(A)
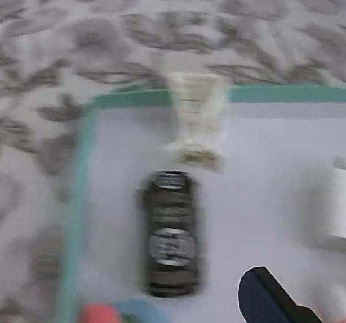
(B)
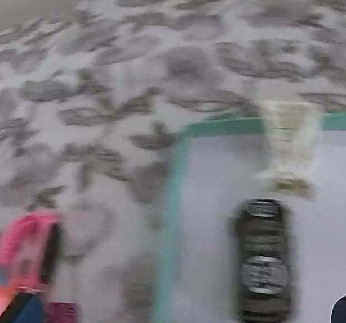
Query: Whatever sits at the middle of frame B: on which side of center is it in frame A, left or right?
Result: Left
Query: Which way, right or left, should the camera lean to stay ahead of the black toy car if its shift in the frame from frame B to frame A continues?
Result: Left
